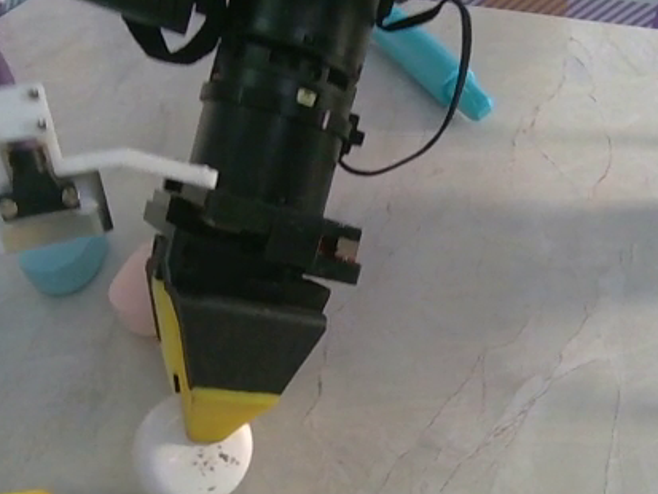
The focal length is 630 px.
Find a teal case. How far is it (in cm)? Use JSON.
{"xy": [61, 265], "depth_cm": 34.9}
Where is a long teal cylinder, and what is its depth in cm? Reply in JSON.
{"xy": [430, 58], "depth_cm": 48.0}
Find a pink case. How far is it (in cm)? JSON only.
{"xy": [128, 297], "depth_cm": 33.1}
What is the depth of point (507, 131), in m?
0.462
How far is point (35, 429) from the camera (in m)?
0.307
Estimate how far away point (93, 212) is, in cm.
20.8
